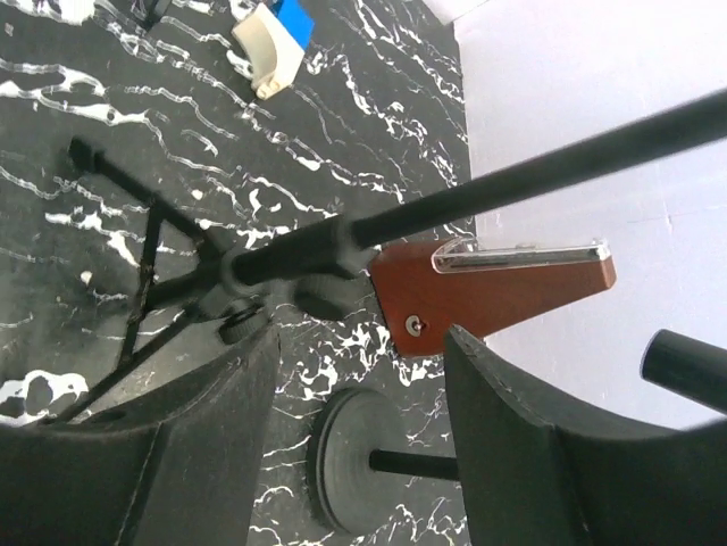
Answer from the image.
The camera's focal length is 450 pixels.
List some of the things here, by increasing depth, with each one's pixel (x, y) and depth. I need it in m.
1. black cylindrical rod: [685, 126]; 0.089 m
2. black tripod stand: [230, 284]; 0.180 m
3. black cylindrical rod: [694, 370]; 0.257 m
4. cream and blue block: [275, 39]; 0.339 m
5. black round base stand: [358, 466]; 0.349 m
6. black cylindrical rod: [383, 461]; 0.351 m

